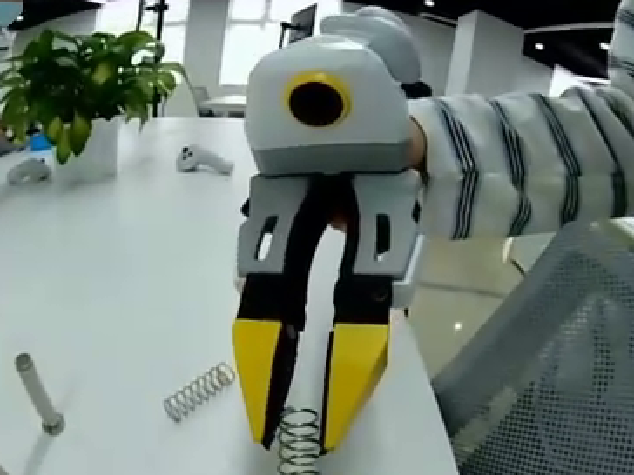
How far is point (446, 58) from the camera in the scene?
16.278 ft

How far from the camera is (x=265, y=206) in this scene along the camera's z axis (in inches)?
7.09

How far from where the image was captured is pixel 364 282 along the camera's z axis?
14.4 centimetres

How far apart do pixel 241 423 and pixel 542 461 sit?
200mm

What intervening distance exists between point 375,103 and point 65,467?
9.81 inches

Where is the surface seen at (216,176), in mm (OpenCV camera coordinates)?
(-194, -125, 705)

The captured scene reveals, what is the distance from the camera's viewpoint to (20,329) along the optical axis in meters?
0.239

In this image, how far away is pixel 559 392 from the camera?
0.188 metres

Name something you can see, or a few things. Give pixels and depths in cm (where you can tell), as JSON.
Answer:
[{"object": "potted plant", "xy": [84, 96], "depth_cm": 52.3}, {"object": "spring", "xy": [298, 470]}, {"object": "mesh chair", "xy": [580, 463]}]

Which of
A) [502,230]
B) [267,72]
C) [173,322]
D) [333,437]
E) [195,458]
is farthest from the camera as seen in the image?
[173,322]

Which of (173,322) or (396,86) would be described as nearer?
(396,86)

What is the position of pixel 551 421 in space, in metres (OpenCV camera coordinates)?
(0.156, 0.111, 0.183)

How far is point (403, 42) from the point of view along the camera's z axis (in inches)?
6.11

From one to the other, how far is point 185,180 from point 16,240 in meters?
0.338

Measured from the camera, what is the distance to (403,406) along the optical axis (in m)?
0.233

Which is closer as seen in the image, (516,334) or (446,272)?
(516,334)

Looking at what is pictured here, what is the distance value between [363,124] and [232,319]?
205mm

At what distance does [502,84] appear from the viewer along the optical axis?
431.7cm
